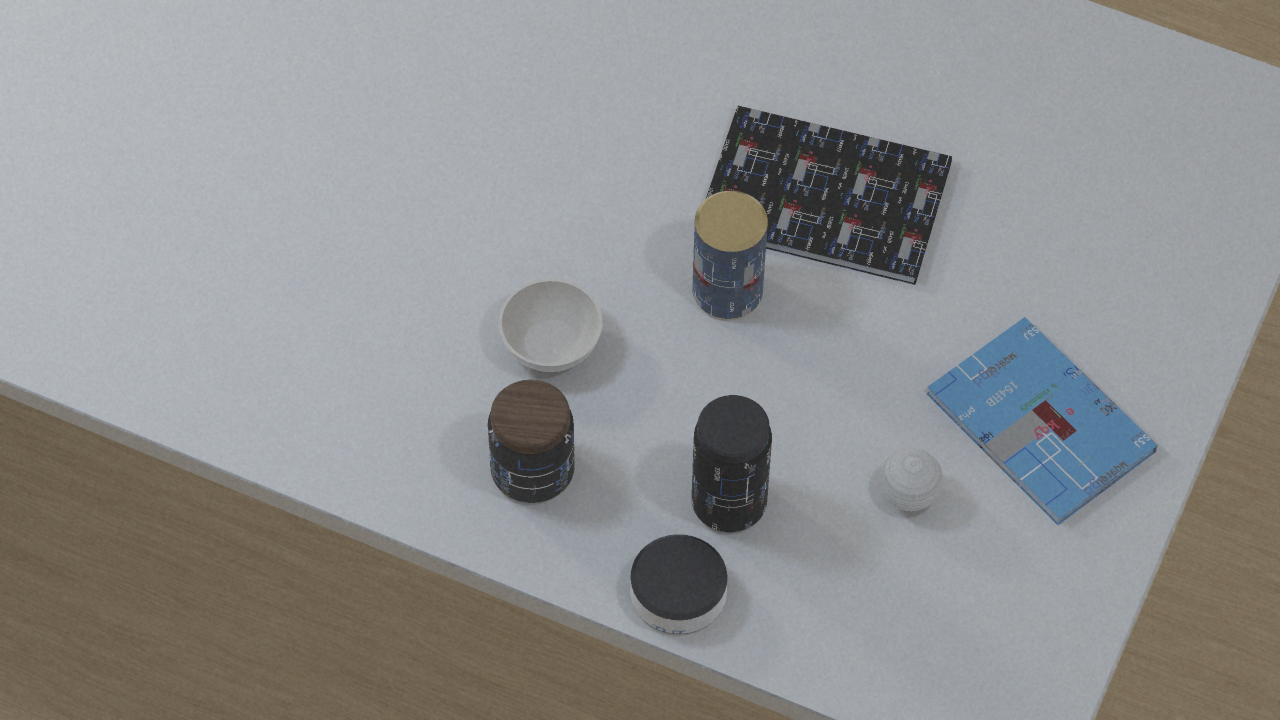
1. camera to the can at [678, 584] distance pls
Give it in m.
Roughly 2.96 m.
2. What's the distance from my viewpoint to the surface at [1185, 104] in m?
Roughly 3.28 m.
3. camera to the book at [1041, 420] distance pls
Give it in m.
Roughly 3.08 m.
